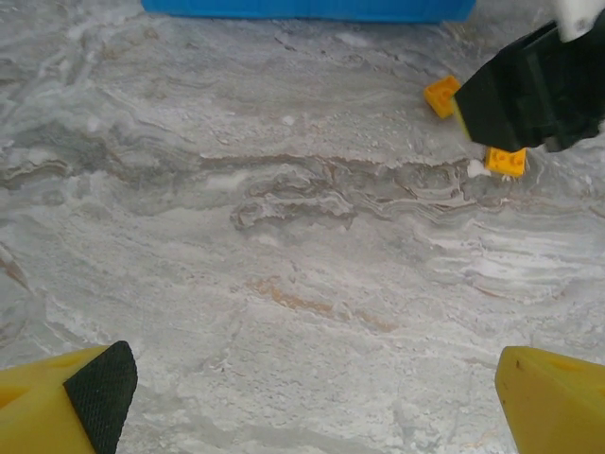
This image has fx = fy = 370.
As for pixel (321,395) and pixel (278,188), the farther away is pixel (278,188).
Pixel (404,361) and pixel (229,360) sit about 13.6 cm from each other.
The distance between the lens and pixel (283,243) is 31.1 cm.
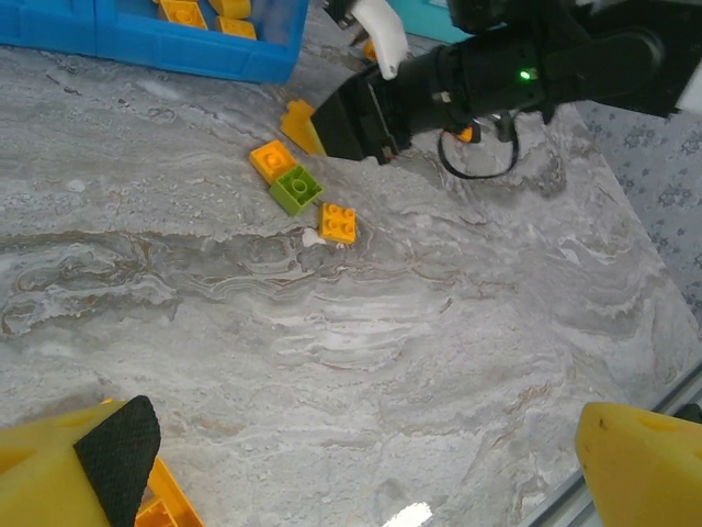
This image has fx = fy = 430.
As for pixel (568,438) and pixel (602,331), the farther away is pixel (602,331).
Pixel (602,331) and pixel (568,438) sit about 16.1 cm from each other.
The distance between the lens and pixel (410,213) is 44.7 cm.
